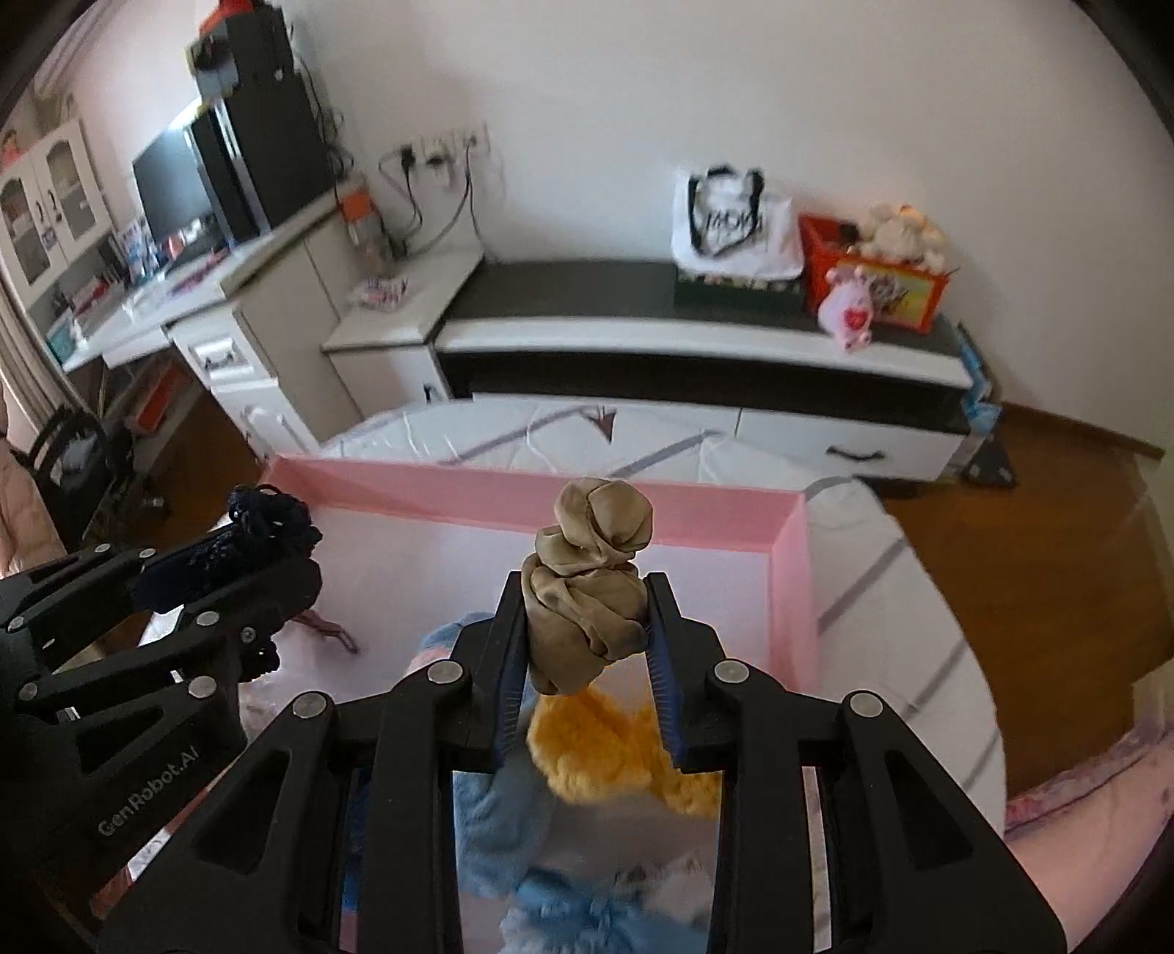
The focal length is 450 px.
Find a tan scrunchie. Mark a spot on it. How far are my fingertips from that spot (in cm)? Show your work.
Where the fingertips would meet: pixel (585, 596), depth: about 12.9 cm
Tan scrunchie: pixel (585, 594), depth: about 10.4 cm
Forward = object depth - fingertip depth = 10.4 - 12.9 = -2.5 cm
Right of the fingertips: about 0.0 cm
Down from the fingertips: about -0.8 cm
Distance = sqrt(forward^2 + right^2 + down^2) = sqrt((-2.5)^2 + 0.0^2 + (-0.8)^2) = 2.6 cm
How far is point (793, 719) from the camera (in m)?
0.067
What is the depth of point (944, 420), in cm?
69.4
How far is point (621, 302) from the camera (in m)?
0.849
